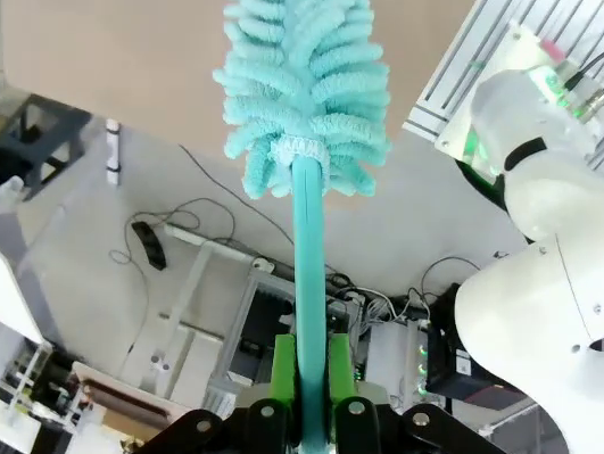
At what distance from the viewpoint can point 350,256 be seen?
75.05 inches

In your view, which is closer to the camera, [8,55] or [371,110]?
[371,110]

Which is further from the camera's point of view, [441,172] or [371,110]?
[441,172]

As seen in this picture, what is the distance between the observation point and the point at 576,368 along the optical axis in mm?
294

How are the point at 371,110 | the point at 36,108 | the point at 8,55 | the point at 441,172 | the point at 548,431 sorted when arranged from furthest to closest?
the point at 548,431 → the point at 36,108 → the point at 441,172 → the point at 8,55 → the point at 371,110

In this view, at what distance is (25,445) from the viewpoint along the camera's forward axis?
3488 mm

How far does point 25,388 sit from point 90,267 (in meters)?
2.749

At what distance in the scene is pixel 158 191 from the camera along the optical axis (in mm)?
1903

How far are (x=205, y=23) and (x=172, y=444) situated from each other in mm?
456

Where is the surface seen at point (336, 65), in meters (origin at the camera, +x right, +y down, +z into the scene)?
(0.012, -0.055, 0.134)

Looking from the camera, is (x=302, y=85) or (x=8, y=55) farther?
(x=8, y=55)

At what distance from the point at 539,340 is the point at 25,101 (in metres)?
2.019

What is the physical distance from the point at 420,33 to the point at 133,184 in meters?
1.789

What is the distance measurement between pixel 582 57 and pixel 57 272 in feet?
10.763

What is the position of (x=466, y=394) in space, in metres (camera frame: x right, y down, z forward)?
(0.748, 0.750, 1.659)

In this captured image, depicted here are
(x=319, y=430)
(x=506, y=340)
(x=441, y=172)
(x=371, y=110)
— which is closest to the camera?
(x=319, y=430)

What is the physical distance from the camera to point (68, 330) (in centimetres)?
358.8

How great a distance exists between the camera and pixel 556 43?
0.472 metres

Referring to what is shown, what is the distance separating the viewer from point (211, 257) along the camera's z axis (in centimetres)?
214.9

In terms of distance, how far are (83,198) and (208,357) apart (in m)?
1.543

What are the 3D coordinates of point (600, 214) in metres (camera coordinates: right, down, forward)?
(0.256, -0.013, 0.290)

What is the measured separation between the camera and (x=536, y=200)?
14.91 inches

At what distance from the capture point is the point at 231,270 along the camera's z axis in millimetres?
2197
